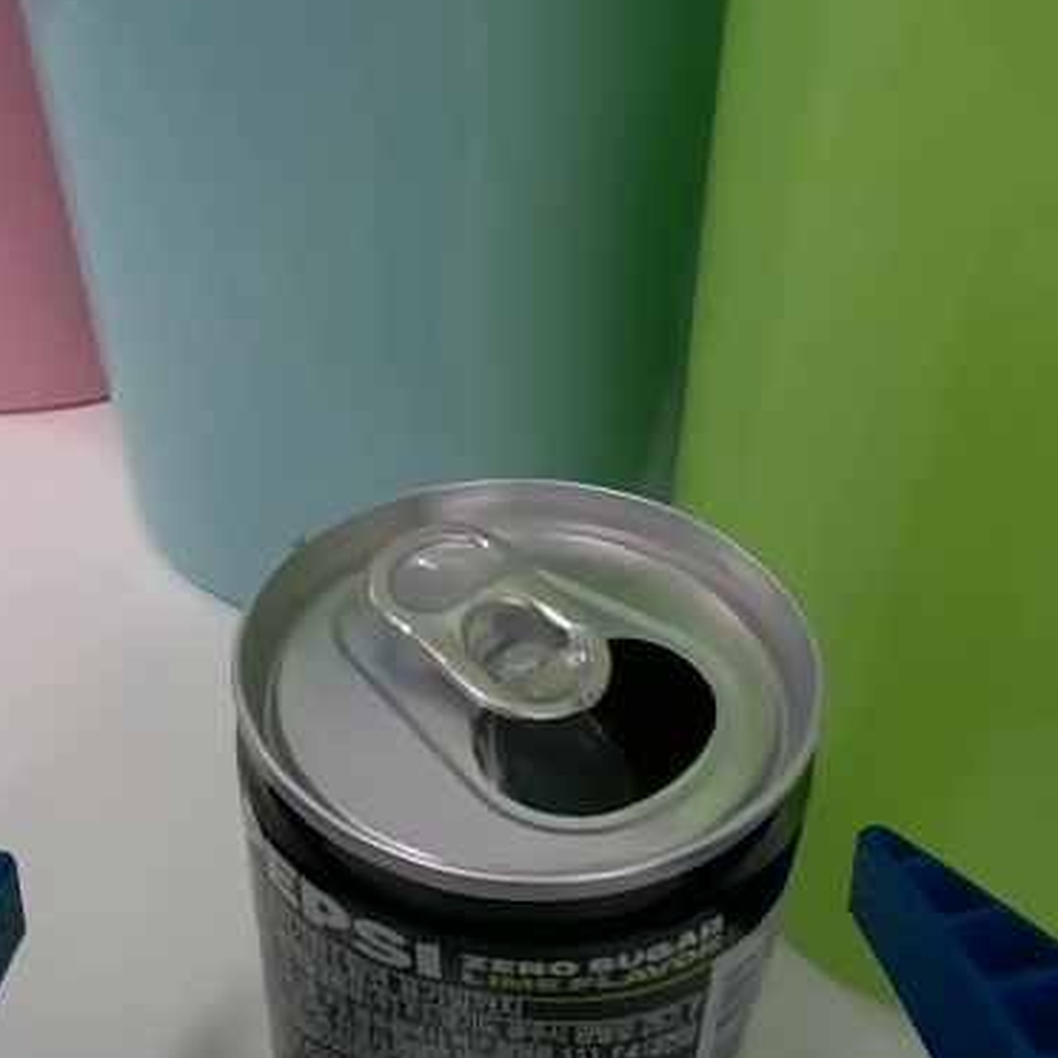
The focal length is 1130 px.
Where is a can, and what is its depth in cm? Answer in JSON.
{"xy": [523, 919], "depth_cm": 8.5}
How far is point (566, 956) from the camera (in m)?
0.09
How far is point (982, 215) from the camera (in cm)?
11.6
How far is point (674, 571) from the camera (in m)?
0.11
